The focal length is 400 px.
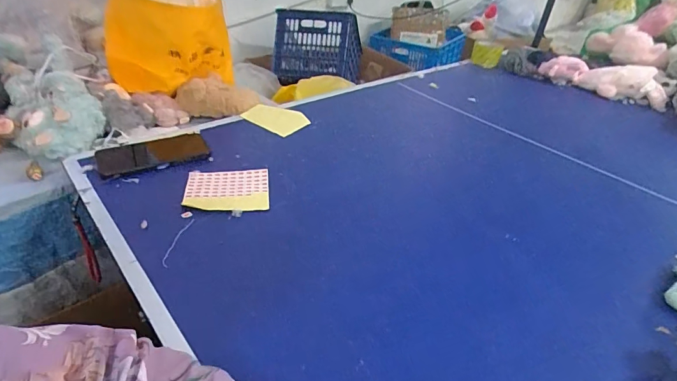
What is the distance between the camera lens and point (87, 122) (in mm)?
662

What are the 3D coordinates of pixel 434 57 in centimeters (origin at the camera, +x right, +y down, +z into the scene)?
(54.4, -75.7, 224.0)

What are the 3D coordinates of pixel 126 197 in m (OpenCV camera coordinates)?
(-0.298, 0.009, 0.555)

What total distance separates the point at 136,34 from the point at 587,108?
41.43 inches

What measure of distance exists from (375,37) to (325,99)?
135.2 cm

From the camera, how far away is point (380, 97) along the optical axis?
0.901m

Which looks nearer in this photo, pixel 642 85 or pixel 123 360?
pixel 123 360

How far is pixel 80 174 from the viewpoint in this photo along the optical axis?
576 millimetres

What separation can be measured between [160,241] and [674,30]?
4.851 ft

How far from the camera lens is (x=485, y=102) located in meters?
1.021

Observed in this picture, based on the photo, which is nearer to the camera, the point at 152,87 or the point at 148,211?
the point at 148,211

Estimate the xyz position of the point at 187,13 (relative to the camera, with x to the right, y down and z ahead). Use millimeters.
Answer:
(-238, -278, 620)

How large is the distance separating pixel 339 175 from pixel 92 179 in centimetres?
36.3

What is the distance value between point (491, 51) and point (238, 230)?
1.053m

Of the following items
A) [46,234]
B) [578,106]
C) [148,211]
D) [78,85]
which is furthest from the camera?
[578,106]

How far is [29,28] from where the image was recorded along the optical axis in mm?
788

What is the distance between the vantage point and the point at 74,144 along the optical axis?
2.104 ft

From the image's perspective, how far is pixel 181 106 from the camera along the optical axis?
2.577 ft

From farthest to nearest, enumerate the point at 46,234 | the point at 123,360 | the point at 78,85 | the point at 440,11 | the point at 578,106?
the point at 440,11 > the point at 578,106 > the point at 78,85 > the point at 46,234 > the point at 123,360

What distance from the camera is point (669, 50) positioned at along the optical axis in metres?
1.132

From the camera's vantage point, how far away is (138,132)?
28.25 inches

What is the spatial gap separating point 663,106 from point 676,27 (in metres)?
0.325
